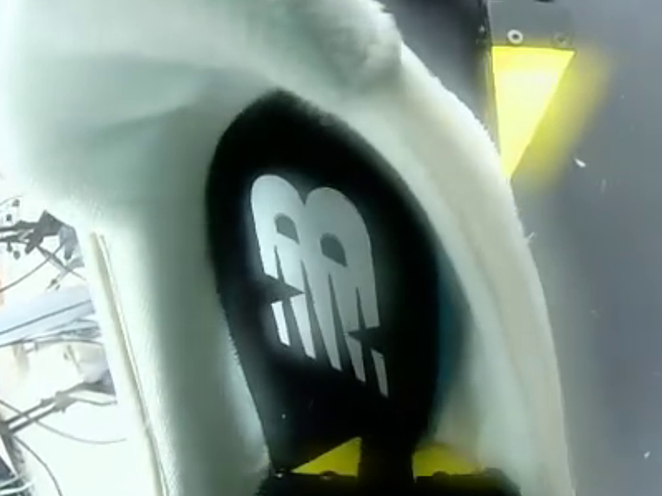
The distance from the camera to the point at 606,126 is 0.088 m.
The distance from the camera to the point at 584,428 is 0.093 m.
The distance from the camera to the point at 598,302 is 0.092 m.
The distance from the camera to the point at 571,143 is 0.094 m.
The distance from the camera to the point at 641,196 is 0.085 m.
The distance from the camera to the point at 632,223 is 0.087 m.
